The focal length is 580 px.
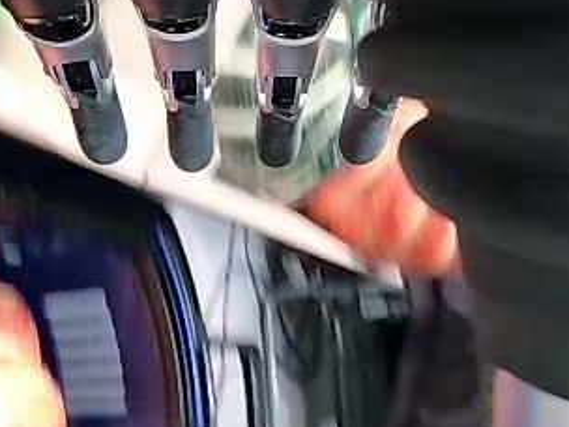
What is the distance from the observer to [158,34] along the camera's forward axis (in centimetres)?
12.7

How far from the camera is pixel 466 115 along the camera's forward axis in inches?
2.29

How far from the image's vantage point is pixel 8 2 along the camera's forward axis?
102 millimetres

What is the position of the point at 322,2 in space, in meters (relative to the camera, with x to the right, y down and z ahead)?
(0.007, -0.038, 0.115)

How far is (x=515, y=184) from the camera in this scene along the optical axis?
56mm

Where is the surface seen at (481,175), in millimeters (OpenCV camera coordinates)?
(18, -3, 58)

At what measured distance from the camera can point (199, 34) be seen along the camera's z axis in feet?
0.422

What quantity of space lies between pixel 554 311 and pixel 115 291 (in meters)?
0.390

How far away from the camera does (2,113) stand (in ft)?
0.662

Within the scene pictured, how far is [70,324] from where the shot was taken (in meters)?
0.418

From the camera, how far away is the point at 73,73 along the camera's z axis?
130mm

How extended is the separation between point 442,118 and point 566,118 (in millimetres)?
13

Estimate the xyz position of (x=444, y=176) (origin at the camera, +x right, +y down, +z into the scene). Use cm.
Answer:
(1.6, -0.3, 6.2)

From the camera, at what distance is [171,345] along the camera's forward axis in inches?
15.77
